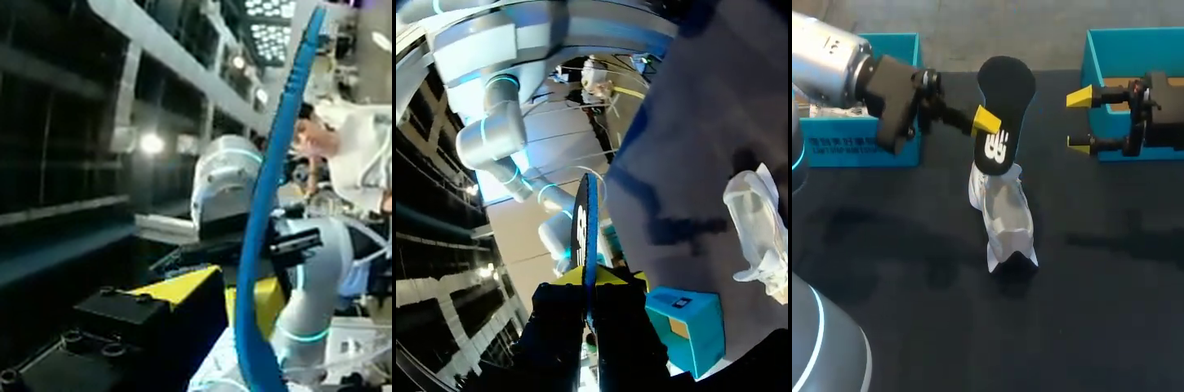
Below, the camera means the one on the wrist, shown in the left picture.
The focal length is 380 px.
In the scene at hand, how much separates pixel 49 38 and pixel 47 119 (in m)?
1.186

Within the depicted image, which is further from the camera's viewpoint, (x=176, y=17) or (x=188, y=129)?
(x=188, y=129)

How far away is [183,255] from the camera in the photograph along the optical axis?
32.0 cm

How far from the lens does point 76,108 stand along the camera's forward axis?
6.130 metres

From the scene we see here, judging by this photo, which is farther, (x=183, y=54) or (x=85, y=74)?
(x=183, y=54)

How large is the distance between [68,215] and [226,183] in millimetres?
6504

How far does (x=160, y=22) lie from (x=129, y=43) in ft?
3.248

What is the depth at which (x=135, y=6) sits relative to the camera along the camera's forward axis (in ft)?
21.224

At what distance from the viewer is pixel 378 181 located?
150.4 centimetres

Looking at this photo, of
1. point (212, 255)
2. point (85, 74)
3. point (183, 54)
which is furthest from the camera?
point (183, 54)

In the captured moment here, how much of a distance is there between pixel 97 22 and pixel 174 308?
6703 mm

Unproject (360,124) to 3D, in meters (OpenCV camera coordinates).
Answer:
(0.758, -0.332, 1.603)

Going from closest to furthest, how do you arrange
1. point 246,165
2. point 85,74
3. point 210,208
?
point 210,208, point 246,165, point 85,74

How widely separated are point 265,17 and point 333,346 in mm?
6785

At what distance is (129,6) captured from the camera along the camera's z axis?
635.3 centimetres

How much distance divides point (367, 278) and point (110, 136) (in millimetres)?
5407

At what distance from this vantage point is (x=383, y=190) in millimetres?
1507

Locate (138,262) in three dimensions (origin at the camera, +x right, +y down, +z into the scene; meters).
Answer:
(-1.342, 1.440, 8.278)

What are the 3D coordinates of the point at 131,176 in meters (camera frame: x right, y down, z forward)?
(-1.367, -0.361, 7.841)

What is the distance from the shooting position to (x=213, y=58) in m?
8.421

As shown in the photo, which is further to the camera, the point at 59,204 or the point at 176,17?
the point at 176,17

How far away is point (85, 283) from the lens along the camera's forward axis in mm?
6961

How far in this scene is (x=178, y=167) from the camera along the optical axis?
868.7 centimetres
